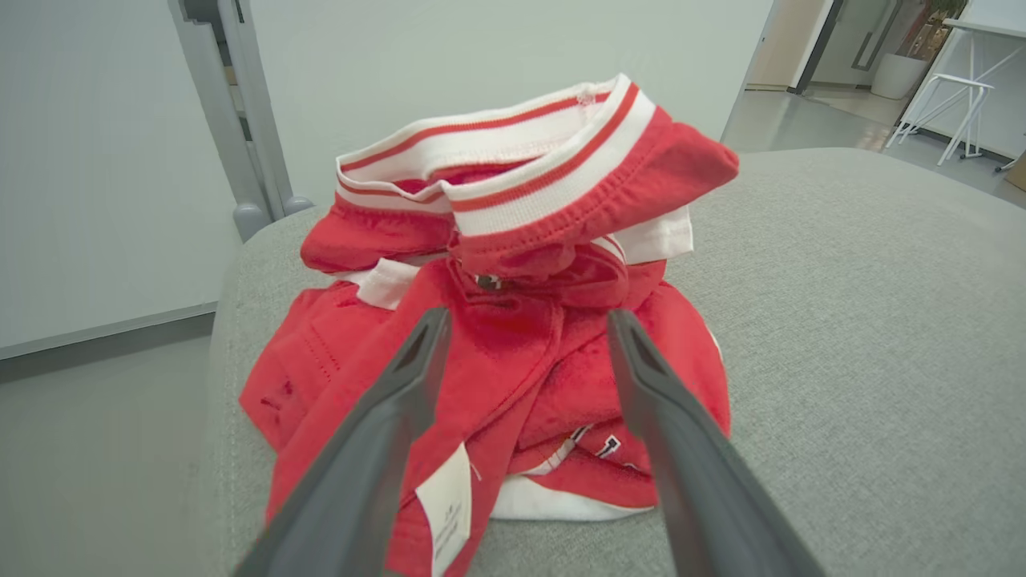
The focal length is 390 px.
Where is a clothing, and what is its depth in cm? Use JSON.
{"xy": [514, 369], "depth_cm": 15.1}
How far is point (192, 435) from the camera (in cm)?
52.9
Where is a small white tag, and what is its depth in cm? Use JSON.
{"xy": [446, 505], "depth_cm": 13.1}
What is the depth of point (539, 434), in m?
0.159
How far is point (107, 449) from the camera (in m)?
0.503
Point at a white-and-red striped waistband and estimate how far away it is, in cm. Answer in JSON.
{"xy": [522, 151], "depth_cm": 13.5}
